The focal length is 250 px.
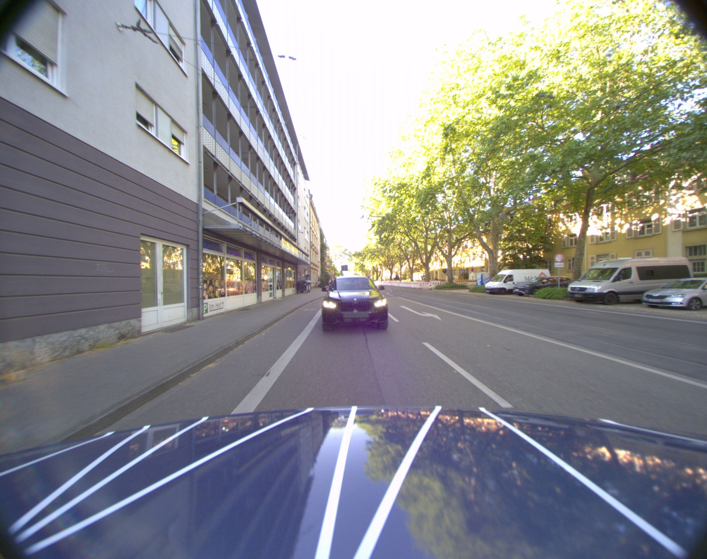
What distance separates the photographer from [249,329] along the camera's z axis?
25.8ft

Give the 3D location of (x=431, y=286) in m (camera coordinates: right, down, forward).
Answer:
(13.73, 0.69, 44.31)

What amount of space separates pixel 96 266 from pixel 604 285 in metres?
20.8

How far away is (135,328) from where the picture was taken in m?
5.79

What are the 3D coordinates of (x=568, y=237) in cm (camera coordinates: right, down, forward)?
(2649, -552, 3073)

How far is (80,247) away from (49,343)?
1718 millimetres

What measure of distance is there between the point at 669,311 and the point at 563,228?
2435 centimetres

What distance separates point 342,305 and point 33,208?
579cm

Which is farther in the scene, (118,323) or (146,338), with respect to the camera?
(146,338)

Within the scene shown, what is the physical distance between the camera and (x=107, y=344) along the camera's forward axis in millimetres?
5098

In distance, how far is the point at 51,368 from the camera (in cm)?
411

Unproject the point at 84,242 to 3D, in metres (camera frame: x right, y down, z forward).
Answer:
(-5.08, -0.74, 4.65)

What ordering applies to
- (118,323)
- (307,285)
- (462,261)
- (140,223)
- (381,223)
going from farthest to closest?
(462,261), (381,223), (307,285), (140,223), (118,323)

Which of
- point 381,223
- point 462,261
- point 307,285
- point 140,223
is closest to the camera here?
point 140,223

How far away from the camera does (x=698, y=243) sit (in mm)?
19476

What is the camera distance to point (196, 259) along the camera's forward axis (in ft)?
27.1

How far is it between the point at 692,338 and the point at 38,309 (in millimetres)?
13877

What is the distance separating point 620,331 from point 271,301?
16490mm

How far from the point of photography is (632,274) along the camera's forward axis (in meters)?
13.7

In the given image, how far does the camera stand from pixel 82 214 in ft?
15.2

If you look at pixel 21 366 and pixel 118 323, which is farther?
pixel 118 323

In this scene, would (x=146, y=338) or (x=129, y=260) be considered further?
(x=146, y=338)

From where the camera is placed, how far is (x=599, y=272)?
15349 millimetres
